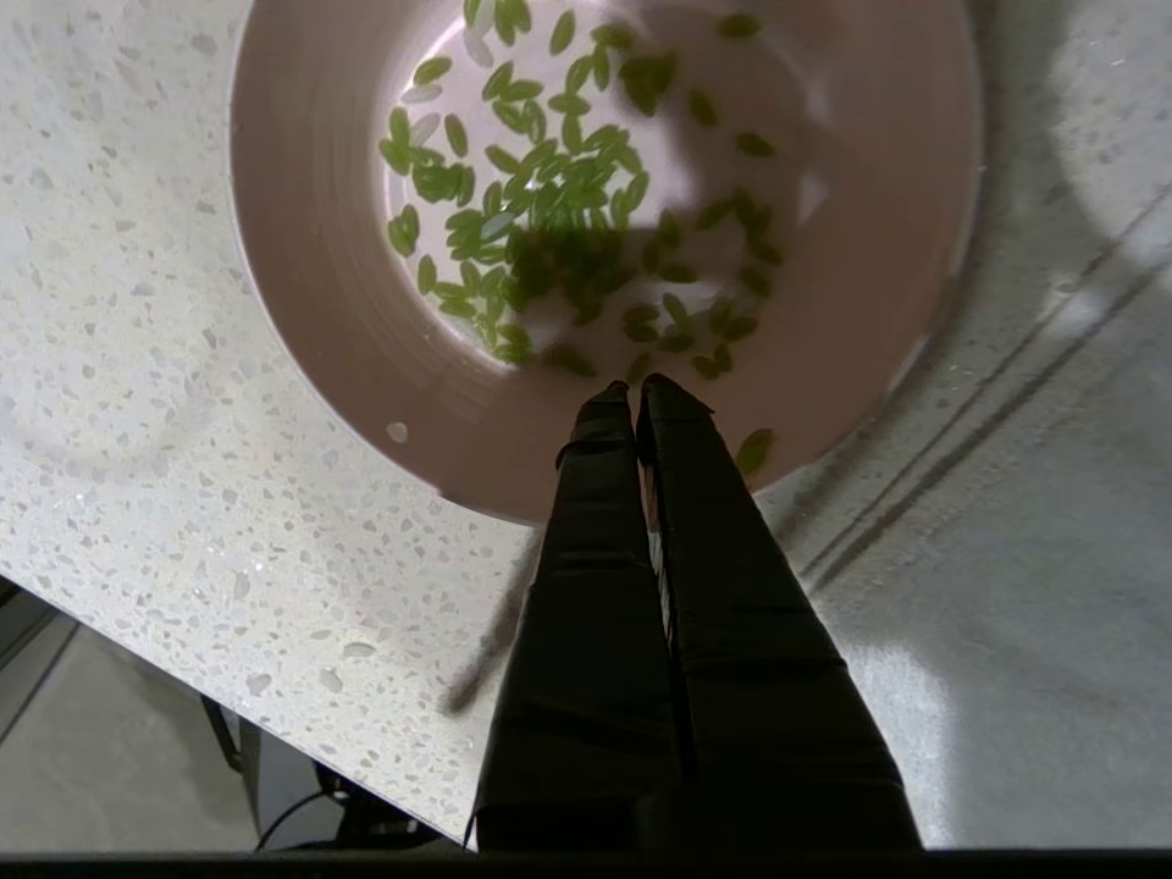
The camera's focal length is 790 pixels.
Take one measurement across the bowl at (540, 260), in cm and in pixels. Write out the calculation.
Actual size ≈ 11.9 cm
Edge pixels: (247, 260), (960, 260)
Apparent size = 960 - 247 = 713 px
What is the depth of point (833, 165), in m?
0.157
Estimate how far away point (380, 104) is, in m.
0.159
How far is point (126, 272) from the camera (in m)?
0.181
